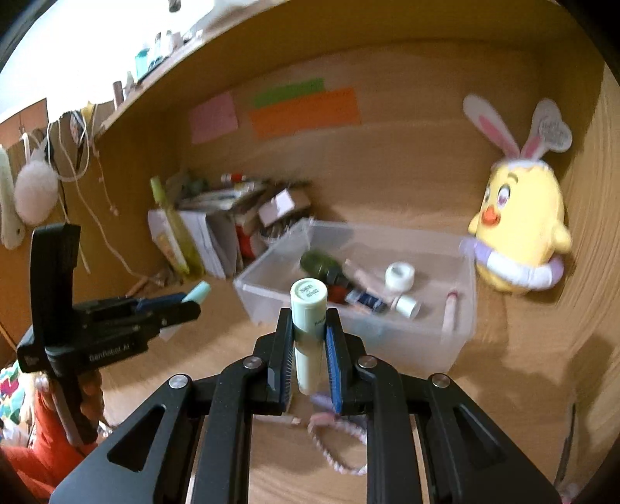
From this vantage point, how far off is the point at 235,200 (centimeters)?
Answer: 37.4 centimeters
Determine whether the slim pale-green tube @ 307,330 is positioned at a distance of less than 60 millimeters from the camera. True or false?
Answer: false
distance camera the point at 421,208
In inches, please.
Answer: 14.7 inches
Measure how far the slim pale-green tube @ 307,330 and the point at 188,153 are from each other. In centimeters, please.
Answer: 57.6 centimeters
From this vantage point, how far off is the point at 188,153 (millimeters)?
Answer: 505 millimeters
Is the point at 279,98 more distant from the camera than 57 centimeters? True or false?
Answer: false
